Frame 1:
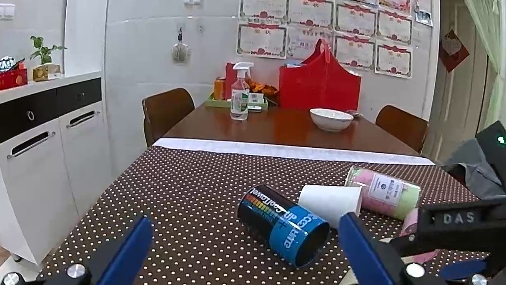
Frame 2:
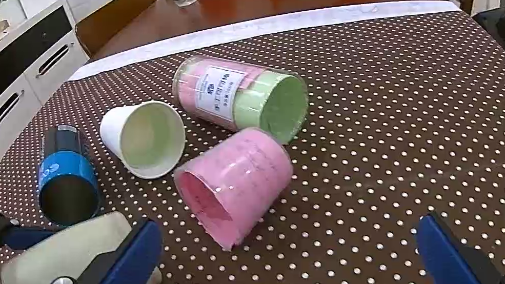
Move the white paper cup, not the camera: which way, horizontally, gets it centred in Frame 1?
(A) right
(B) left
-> (B) left
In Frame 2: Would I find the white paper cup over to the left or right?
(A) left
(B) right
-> (A) left
